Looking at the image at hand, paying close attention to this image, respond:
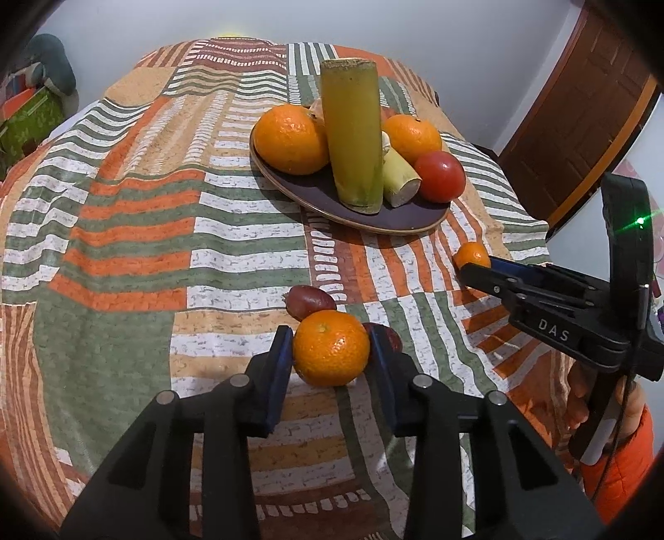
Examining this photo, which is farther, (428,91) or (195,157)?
(428,91)

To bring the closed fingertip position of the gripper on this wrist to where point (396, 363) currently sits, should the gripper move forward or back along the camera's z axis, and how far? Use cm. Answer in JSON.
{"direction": "back", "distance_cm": 4.3}

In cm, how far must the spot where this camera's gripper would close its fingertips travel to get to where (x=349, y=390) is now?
3.1

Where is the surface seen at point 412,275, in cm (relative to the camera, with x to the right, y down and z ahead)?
(5.6, 0.5, 17.3)

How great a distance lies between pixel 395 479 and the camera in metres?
0.094

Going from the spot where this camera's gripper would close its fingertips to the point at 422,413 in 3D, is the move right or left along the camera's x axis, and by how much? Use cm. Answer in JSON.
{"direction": "right", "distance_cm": 2.7}

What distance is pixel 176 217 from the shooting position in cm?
14.8

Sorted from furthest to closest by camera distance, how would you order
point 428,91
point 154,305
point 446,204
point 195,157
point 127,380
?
1. point 428,91
2. point 446,204
3. point 195,157
4. point 154,305
5. point 127,380

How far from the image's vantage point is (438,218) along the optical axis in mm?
198

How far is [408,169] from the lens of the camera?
0.190 m

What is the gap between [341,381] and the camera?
0.105 metres

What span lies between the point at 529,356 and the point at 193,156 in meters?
0.324

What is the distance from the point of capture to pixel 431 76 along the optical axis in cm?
113.7

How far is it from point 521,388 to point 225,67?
0.562 metres

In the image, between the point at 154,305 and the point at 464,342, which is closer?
the point at 154,305

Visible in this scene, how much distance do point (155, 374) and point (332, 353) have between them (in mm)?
93

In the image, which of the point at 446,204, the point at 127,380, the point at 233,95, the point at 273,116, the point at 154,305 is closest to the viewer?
the point at 127,380

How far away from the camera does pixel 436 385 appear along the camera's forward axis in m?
0.073

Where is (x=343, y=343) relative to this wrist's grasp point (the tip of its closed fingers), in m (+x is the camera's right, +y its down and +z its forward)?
(0.005, -0.004, -0.028)

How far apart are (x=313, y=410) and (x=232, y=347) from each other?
0.170 feet

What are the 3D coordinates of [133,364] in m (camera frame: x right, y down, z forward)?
(-0.106, 0.051, 0.097)

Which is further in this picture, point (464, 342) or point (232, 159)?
point (232, 159)

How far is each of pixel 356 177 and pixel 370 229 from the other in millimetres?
37

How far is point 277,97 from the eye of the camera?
0.943ft

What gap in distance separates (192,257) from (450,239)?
209mm

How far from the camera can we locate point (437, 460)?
4.5cm

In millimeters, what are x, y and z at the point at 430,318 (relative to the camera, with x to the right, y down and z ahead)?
(66, 34, 160)
